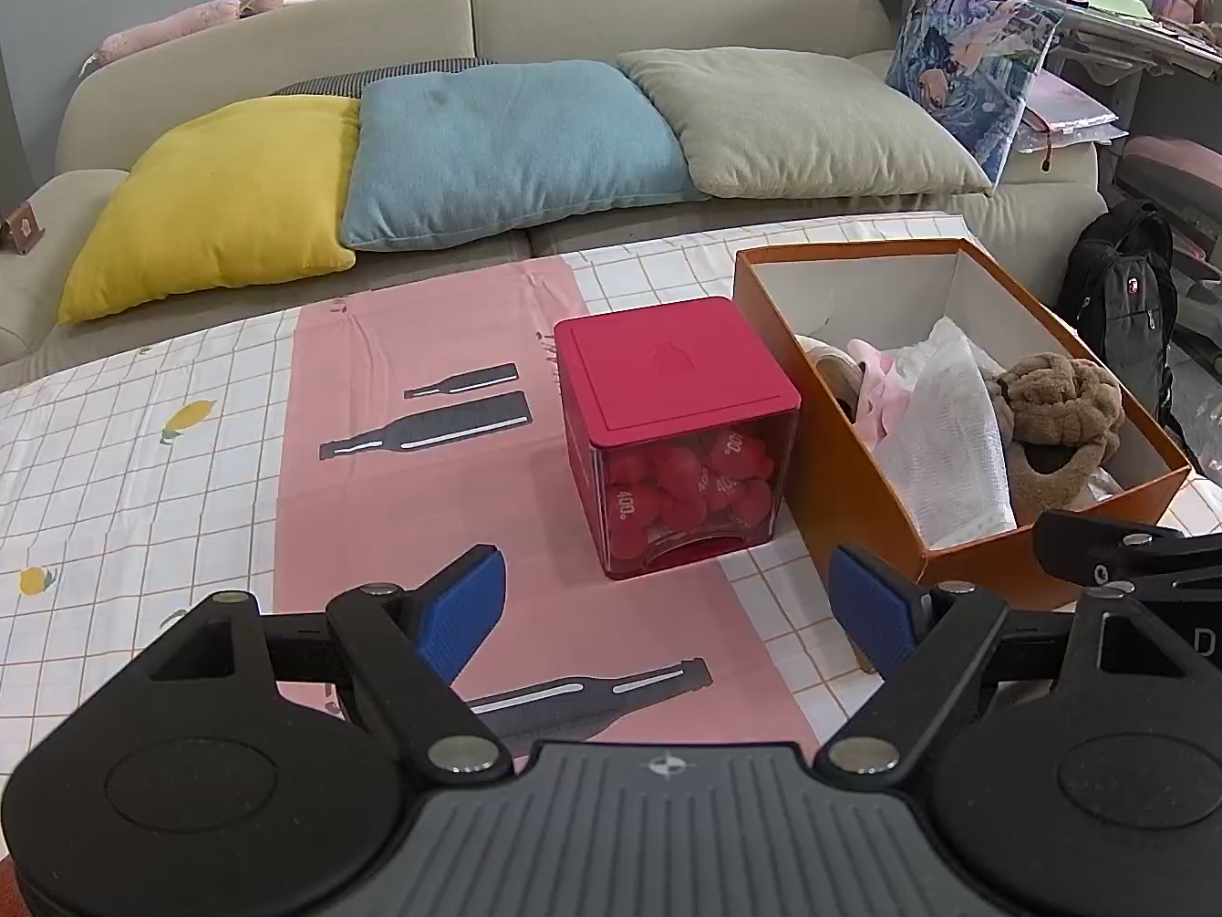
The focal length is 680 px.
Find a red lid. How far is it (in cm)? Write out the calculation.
Position in the image: (660, 371)
Edge pixels: (574, 387), (766, 348)
Size in pixels = √((766 − 574)² + (387 − 348)²) = 196 px
True size ≈ 11.7 cm
Depth = focal length × true size ÷ size in pixels = 680 × 11.7 ÷ 196 = 40.6 cm
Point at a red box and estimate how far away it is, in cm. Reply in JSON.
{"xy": [680, 412], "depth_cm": 36.1}
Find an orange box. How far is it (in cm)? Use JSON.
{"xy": [883, 293], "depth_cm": 56.1}
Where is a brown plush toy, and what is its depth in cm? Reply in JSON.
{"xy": [1065, 404], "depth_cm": 36.6}
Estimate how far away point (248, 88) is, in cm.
109.5
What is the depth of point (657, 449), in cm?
36.6
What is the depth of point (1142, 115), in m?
1.740
